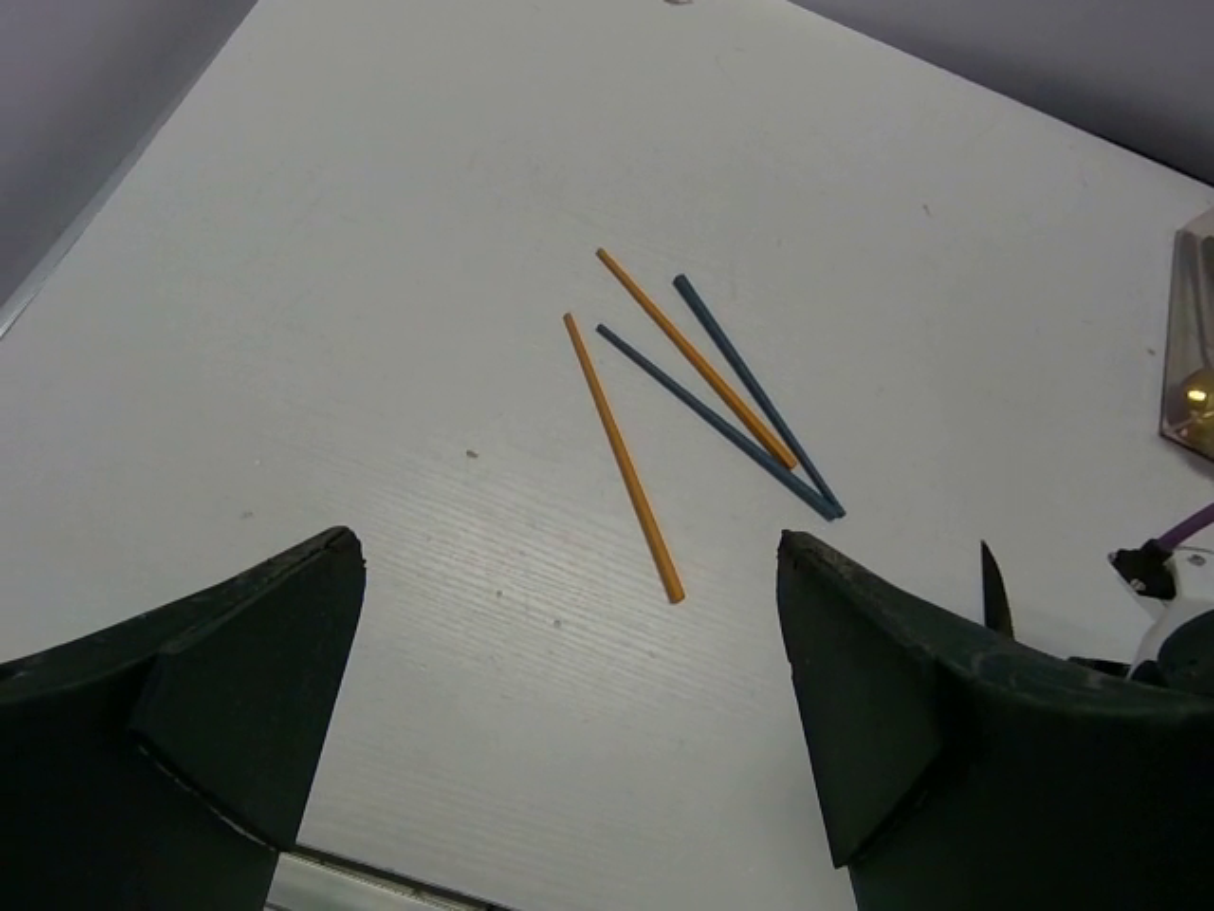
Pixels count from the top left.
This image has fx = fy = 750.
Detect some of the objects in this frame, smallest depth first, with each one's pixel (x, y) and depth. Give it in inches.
orange stick: [672, 583], 16.2 in
blue stick: [746, 445], 17.9 in
orange stick: [717, 384], 18.4 in
blue stick: [693, 300], 19.2 in
clear plastic box: [1188, 388], 21.6 in

